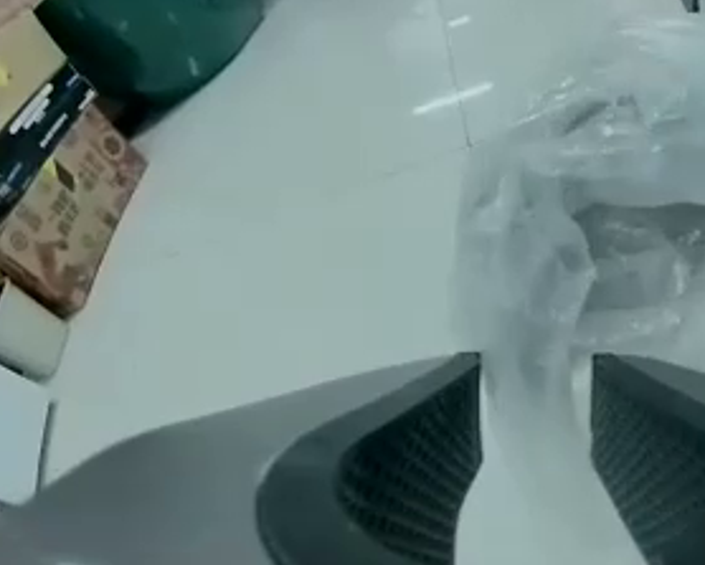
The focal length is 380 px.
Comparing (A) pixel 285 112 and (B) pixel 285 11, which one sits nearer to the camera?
(A) pixel 285 112

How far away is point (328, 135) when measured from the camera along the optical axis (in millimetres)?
927

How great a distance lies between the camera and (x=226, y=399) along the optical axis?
0.705 meters

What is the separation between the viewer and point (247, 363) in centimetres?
71.4

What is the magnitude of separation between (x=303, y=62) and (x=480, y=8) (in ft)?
2.148

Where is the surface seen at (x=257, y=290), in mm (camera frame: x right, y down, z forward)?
(-178, 17, 786)

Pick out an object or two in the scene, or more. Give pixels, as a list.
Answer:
- bag (531, 376)

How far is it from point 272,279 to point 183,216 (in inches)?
18.63

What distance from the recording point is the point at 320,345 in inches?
25.36

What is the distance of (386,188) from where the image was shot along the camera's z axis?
72.8 centimetres

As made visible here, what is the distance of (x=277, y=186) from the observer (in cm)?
92.3

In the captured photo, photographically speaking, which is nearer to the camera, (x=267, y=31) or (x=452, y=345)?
(x=452, y=345)

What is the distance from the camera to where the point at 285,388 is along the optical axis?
0.646m

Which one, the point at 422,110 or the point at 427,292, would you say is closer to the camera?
the point at 427,292

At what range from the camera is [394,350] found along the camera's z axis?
0.568 meters

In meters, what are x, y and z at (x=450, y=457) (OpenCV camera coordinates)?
(0.025, 0.052, 0.113)

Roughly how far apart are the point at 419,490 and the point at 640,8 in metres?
1.087

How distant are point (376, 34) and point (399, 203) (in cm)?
80.0
